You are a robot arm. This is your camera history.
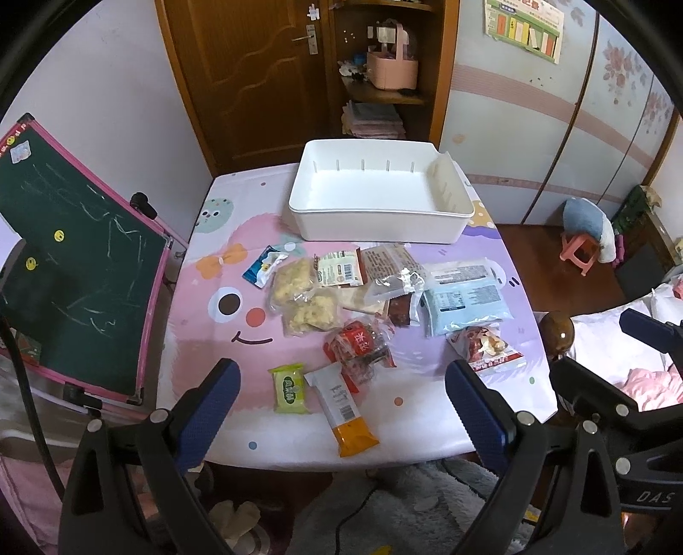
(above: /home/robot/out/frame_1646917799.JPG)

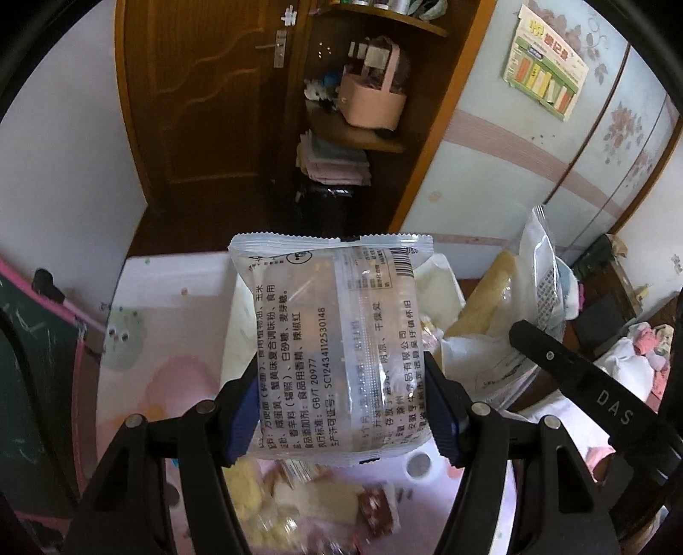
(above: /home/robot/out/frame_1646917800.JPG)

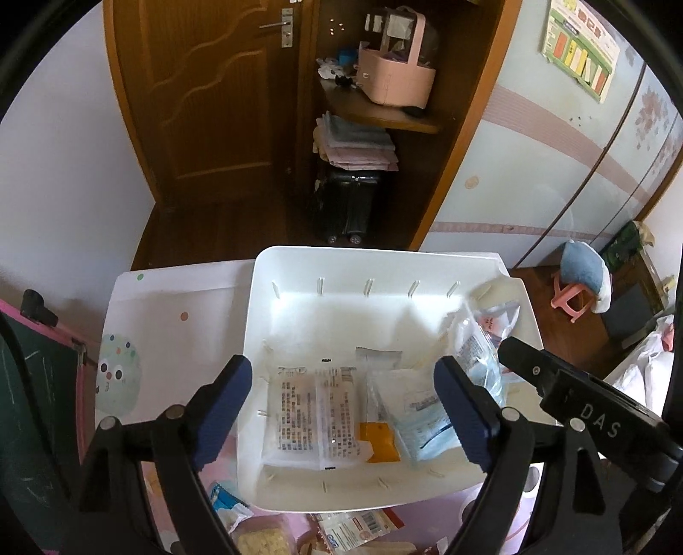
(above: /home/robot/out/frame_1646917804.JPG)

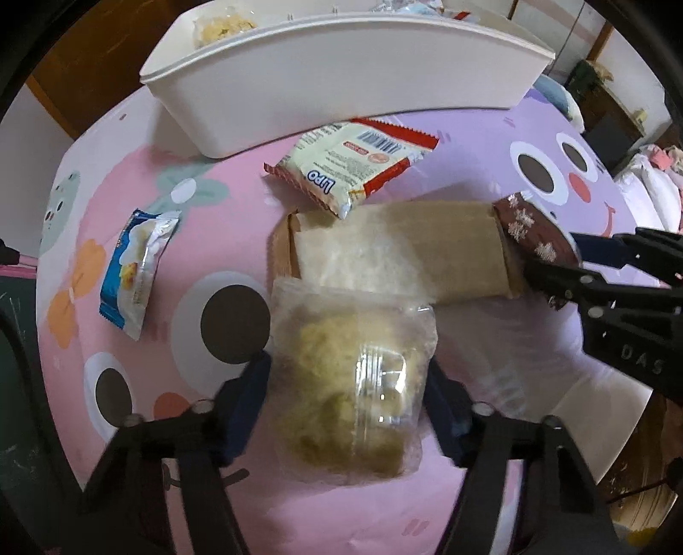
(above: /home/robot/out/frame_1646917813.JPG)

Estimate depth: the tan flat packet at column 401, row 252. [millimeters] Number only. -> 121
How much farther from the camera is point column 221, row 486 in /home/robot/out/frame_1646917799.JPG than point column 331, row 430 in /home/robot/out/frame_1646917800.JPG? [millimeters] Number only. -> 677
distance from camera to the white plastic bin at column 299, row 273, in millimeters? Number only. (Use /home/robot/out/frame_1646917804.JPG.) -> 298
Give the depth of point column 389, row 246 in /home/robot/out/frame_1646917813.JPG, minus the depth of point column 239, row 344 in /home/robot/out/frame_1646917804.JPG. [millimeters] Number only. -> -174
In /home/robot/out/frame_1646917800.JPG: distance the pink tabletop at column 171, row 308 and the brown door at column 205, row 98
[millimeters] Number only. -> 1115
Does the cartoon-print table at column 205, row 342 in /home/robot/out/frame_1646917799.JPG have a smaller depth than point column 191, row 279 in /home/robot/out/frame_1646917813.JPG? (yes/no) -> no
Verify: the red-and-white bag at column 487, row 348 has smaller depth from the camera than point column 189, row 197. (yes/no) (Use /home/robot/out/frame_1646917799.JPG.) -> yes
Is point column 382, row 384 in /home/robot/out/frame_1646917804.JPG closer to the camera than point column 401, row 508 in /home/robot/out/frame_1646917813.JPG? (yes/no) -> no
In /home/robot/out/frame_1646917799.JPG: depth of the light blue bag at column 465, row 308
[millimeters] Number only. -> 369
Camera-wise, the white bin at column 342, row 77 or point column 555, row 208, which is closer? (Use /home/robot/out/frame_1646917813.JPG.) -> white bin at column 342, row 77
